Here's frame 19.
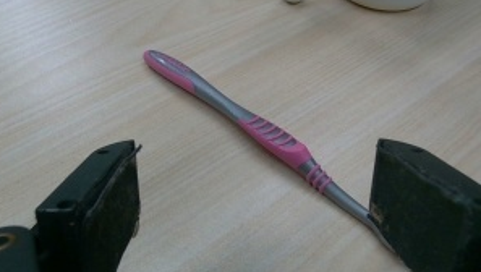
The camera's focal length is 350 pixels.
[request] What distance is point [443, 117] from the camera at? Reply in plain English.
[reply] About 183 millimeters from the camera.
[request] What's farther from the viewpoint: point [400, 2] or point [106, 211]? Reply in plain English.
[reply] That's point [400, 2].
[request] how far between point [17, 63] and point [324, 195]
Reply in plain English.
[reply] I get 194 millimeters.
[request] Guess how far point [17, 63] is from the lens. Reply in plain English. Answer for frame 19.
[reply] Depth: 209 millimeters.
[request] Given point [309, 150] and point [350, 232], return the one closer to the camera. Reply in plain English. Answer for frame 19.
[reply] Point [350, 232], it seems.
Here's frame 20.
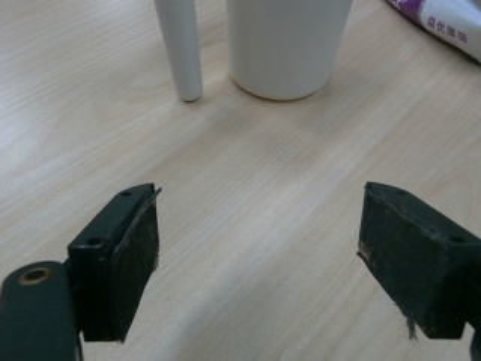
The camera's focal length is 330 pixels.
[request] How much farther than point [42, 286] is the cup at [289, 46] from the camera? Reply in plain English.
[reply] That's about 120 millimeters.
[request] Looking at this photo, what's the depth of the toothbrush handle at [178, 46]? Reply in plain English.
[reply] The toothbrush handle at [178, 46] sits about 178 millimeters away.
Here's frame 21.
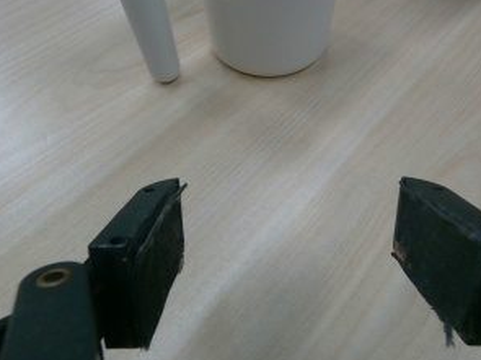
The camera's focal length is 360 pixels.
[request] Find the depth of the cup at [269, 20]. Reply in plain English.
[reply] 170 millimeters or so.
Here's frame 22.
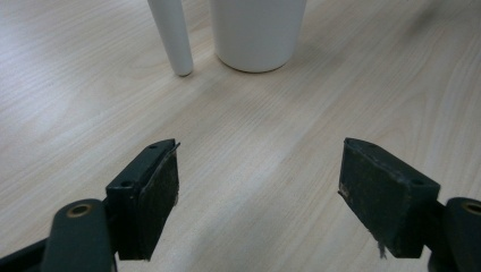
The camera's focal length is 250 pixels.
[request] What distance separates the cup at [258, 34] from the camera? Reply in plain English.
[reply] The cup at [258, 34] sits about 173 millimeters away.
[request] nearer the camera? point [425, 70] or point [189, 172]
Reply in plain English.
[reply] Point [189, 172] is closest.
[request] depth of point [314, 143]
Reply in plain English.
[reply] Approximately 162 millimeters.
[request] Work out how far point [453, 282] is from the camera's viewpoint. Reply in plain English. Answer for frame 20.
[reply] That's 68 millimeters.
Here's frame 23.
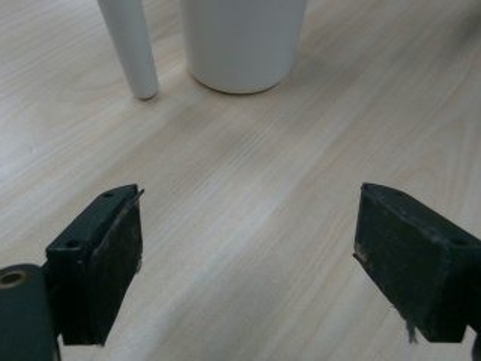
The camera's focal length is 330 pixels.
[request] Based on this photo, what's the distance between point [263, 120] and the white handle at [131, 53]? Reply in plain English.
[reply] Looks like 81 millimeters.
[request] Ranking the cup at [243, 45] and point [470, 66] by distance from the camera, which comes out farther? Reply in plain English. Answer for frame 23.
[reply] Point [470, 66] is more distant.
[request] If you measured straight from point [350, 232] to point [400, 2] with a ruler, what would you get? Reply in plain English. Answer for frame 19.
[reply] Straight line: 161 millimeters.
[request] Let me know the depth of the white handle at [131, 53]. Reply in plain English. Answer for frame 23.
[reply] The camera is 169 millimeters from the white handle at [131, 53].
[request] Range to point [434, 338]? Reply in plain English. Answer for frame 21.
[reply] Somewhere near 120 millimeters.
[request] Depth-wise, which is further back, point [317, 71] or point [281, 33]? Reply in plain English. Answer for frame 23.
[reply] Looks like point [317, 71].
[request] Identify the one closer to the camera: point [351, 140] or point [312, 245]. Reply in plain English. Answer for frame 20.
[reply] Going with point [312, 245].
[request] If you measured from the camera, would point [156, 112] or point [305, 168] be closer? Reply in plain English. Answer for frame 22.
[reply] Point [305, 168], it seems.
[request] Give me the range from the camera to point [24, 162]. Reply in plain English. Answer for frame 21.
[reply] About 177 millimeters.
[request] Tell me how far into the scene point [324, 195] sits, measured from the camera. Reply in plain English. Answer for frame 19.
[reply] I'd say 156 millimeters.
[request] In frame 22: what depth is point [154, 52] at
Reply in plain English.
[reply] Maybe 221 millimeters.
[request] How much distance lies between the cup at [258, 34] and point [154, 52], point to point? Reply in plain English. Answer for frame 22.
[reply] Close to 102 millimeters.
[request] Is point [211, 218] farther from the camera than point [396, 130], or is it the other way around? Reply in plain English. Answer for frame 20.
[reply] Looks like point [396, 130].
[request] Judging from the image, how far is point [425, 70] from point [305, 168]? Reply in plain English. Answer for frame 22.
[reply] My estimate is 143 millimeters.
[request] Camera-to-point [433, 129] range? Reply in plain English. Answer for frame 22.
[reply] It's about 167 millimeters away.
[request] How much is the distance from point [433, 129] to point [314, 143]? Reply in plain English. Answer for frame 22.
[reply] Approximately 84 millimeters.
